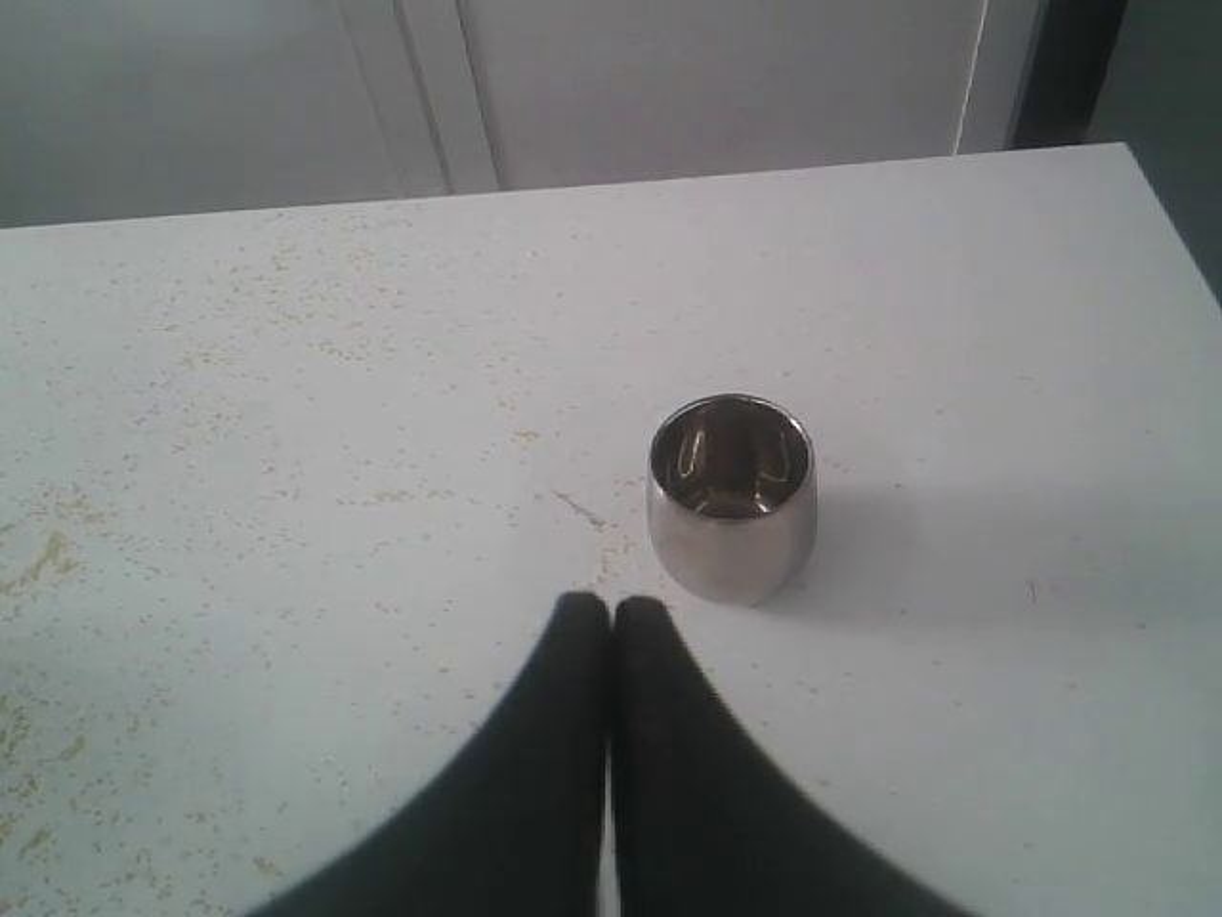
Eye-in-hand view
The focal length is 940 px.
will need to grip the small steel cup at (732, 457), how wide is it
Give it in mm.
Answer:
About 72 mm
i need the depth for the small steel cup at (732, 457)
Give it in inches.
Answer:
About 17.8 in
